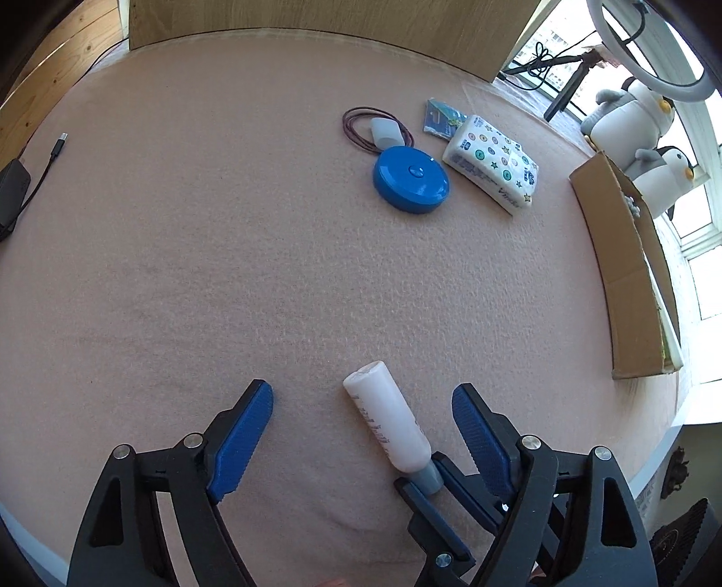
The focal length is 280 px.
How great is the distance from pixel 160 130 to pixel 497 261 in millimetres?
271

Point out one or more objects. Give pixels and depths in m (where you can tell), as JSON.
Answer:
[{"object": "black USB cable", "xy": [56, 147]}, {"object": "white bottle", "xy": [387, 425], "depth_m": 0.114}, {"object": "blue round case", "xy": [410, 179], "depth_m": 0.158}, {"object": "small blue packet", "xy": [440, 116], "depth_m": 0.202}, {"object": "tripod", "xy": [577, 81]}, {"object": "patterned tissue pack", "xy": [494, 164], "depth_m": 0.167}]

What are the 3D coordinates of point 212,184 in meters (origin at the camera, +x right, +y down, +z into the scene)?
(-0.090, -0.073, 0.138)

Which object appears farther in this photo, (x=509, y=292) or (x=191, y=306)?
(x=509, y=292)

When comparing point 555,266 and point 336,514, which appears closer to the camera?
point 336,514

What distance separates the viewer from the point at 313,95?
179mm

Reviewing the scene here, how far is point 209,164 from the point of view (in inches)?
5.55

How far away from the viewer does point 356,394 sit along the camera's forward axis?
11.9 cm

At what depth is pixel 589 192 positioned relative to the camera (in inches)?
9.01

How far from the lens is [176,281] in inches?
4.73

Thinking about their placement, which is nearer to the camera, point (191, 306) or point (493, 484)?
point (493, 484)

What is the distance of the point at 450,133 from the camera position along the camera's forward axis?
197 mm

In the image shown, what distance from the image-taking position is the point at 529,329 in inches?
6.66

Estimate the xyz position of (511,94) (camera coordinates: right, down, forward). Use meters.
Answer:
(0.237, -0.335, 0.296)

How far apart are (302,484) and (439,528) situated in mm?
68

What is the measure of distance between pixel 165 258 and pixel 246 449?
109mm

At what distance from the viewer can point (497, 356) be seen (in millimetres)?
156

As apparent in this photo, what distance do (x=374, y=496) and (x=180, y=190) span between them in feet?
0.668
